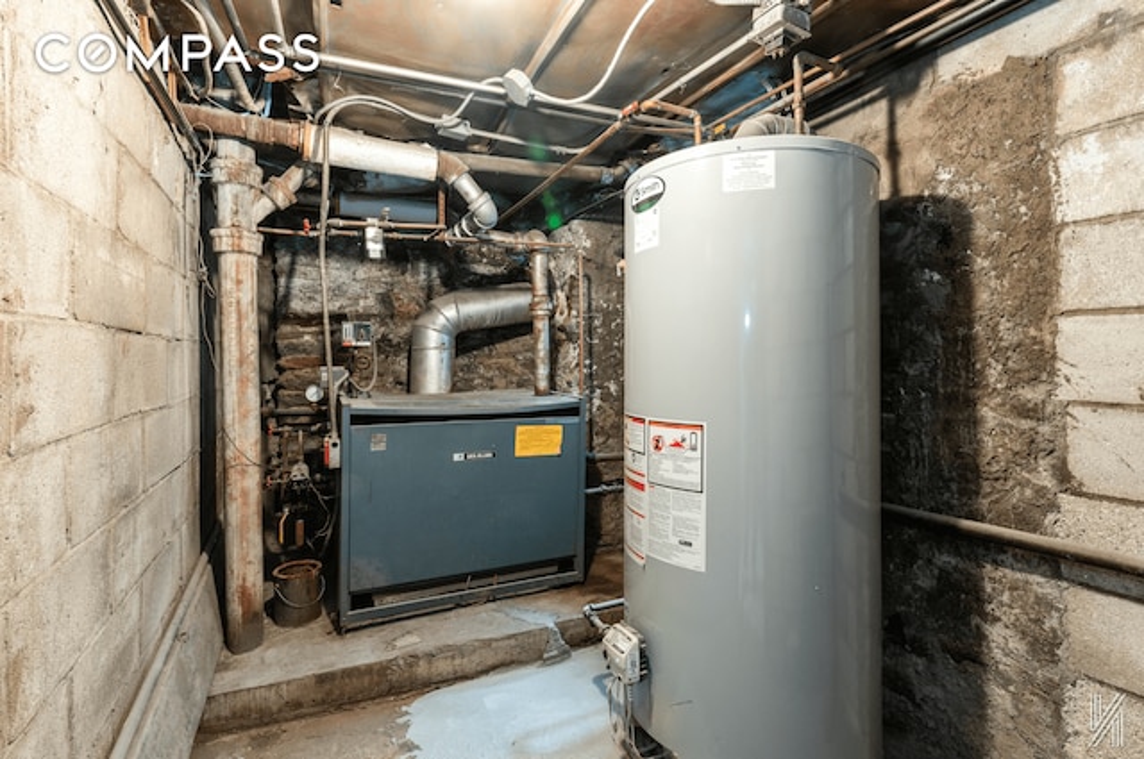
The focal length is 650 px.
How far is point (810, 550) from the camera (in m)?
1.21
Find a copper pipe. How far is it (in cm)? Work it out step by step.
Position in the image: (580, 315)
Edges: (580, 249), (581, 397)
Size in the image = √((581 − 580)² + (397 − 249)²) = 148 px
Real size ≈ 59.9 cm
Depth = focal length × real size ÷ size in the image = 650 × 59.9 ÷ 148 = 263.1 cm
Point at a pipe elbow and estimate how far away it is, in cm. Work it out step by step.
Position in the image: (471, 197)
Edges: (444, 152), (483, 231)
Size in the image = √((483 − 444)² + (231 − 152)²) = 88 px
Real size ≈ 30.0 cm
Depth = focal length × real size ÷ size in the image = 650 × 30.0 ÷ 88 = 221.6 cm
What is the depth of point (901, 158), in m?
1.55
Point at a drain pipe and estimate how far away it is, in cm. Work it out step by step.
Position in the image: (243, 375)
Edges: (240, 143), (243, 650)
Size in the image = √((243 − 240)² + (650 − 143)²) = 507 px
Real size ≈ 150.0 cm
Depth = focal length × real size ÷ size in the image = 650 × 150.0 ÷ 507 = 192.3 cm
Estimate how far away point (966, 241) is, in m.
1.44
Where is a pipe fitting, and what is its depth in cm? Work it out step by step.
Position in the image: (454, 324)
Edges: (410, 370), (521, 286)
Size in the image = √((521 − 410)² + (370 − 286)²) = 139 px
Real size ≈ 55.3 cm
Depth = focal length × real size ÷ size in the image = 650 × 55.3 ÷ 139 = 258.6 cm
